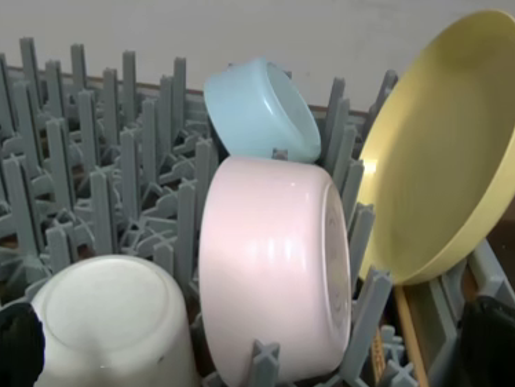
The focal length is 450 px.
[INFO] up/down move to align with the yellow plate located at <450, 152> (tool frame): 1.8 inches down.
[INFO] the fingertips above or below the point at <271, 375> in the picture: Above.
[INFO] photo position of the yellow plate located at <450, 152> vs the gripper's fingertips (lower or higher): Higher.
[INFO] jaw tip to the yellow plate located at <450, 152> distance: 9.4 inches.
